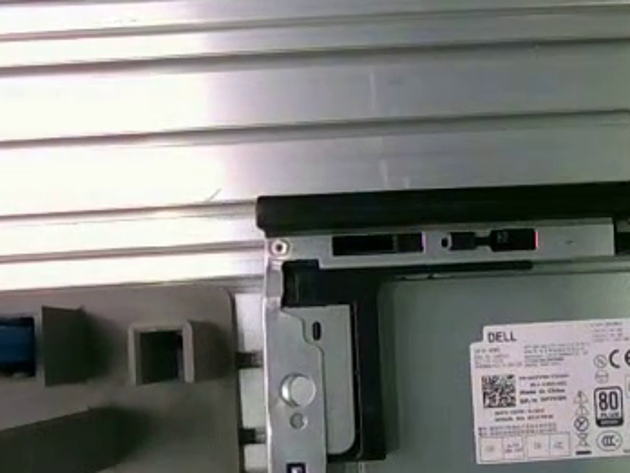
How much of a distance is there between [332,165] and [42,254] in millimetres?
160

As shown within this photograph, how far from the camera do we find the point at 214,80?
0.402m

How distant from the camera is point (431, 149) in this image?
38.3 cm

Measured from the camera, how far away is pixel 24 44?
16.38 inches

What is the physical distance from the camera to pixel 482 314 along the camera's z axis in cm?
21.4

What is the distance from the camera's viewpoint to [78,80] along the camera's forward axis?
41.0 cm

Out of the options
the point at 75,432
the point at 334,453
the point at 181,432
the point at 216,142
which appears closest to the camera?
the point at 334,453

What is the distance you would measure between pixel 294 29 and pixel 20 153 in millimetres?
159

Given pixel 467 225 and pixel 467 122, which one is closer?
pixel 467 225

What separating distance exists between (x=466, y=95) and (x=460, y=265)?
0.198m

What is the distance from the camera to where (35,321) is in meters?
0.348

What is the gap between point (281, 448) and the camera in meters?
0.203

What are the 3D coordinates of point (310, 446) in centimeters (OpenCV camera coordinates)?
(-0.1, 6.0, 20.3)

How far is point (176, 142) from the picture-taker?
0.399m

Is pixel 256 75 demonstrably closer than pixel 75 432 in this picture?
No

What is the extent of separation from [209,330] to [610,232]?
0.218 metres

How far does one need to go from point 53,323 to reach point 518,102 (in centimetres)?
26.0

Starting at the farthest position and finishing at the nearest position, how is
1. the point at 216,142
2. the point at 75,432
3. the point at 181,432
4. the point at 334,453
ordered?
1. the point at 216,142
2. the point at 181,432
3. the point at 75,432
4. the point at 334,453

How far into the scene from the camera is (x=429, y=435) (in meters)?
0.211

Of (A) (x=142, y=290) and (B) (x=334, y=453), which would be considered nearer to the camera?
(B) (x=334, y=453)

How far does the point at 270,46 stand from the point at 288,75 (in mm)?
18

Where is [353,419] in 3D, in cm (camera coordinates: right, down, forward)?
(1.1, 5.3, 20.4)

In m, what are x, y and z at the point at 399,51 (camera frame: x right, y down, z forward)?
(0.046, -0.098, 0.392)
